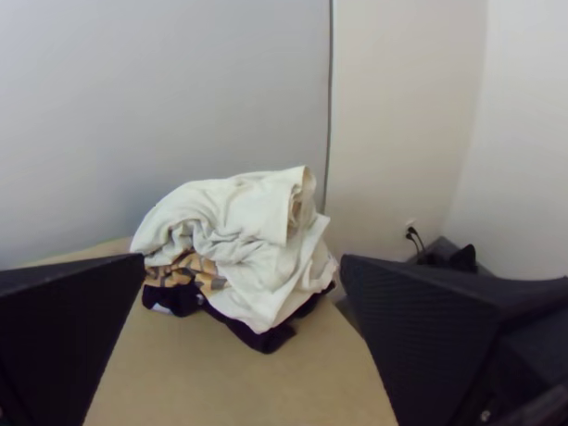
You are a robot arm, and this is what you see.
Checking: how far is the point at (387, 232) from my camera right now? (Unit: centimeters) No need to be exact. About 129 cm.
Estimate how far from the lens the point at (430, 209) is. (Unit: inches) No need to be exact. About 57 in.
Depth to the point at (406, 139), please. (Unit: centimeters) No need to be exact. About 105 cm.
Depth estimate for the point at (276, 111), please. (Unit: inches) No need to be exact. About 28 in.
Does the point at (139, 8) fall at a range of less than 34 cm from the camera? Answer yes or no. No.
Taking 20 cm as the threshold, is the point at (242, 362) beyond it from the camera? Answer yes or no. Yes.
